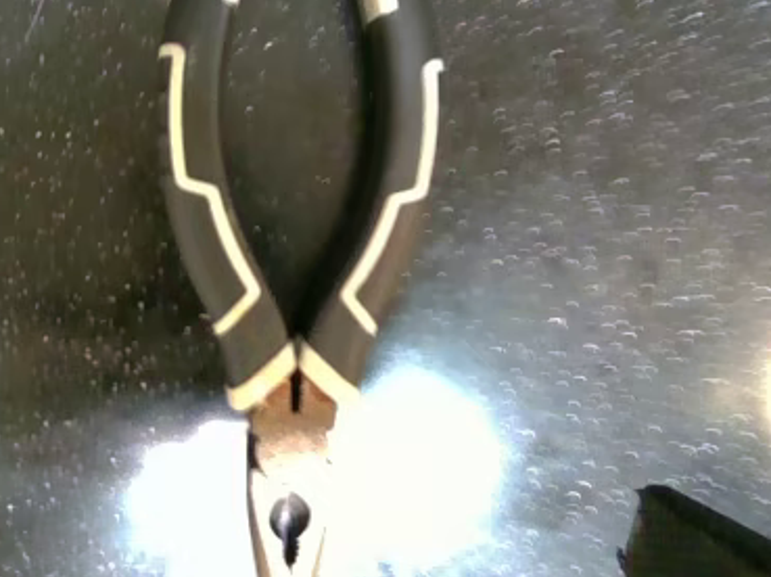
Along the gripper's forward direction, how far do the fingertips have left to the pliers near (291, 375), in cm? 4.5 cm
